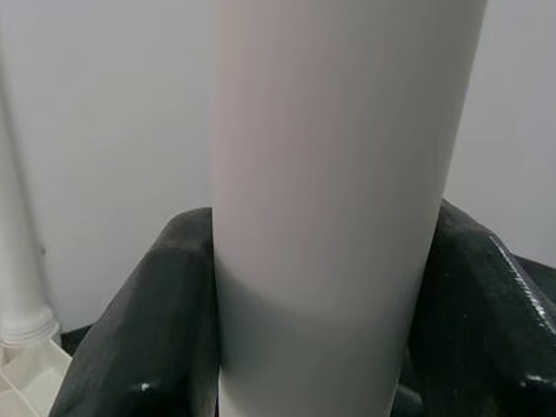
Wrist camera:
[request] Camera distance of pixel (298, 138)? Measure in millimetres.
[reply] 61 millimetres
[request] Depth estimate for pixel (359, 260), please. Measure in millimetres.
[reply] 66 millimetres
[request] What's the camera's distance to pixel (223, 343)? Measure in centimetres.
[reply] 8.0 centimetres
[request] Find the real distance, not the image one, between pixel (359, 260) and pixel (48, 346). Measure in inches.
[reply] 20.3 inches
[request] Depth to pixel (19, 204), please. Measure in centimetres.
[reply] 51.3 centimetres
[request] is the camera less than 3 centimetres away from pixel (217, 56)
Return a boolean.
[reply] False
